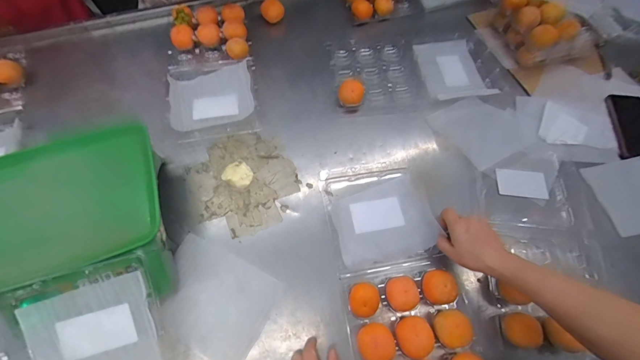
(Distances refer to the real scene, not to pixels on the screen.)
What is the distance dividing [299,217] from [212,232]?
6.50 inches

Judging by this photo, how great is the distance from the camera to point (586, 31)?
68.3 centimetres

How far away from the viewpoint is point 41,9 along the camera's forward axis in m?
0.74

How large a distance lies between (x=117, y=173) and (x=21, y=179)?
0.15 metres

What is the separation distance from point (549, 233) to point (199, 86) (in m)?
0.80

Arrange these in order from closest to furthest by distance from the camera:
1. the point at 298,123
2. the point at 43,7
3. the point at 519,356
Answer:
the point at 519,356 → the point at 298,123 → the point at 43,7

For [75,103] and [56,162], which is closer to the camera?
[56,162]

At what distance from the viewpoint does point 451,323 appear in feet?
1.42

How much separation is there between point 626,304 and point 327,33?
0.75 meters

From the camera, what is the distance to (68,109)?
2.054 feet

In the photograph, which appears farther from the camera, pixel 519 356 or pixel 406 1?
pixel 406 1

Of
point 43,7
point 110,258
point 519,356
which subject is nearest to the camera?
point 110,258

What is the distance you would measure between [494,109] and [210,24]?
714 mm

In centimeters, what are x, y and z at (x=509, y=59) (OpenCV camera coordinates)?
(47.7, -30.4, 69.8)

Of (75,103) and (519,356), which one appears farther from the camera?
(75,103)

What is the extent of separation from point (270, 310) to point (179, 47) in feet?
2.12

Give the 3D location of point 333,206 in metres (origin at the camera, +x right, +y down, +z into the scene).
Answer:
(0.026, 0.051, 0.544)

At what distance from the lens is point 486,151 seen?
598mm

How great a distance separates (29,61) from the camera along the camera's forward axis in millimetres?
679

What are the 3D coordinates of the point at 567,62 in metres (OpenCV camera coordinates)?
(0.635, -0.303, 0.713)

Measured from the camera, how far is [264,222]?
21.10 inches

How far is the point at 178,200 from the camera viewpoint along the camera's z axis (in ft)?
1.79

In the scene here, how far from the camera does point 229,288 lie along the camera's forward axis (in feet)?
1.59
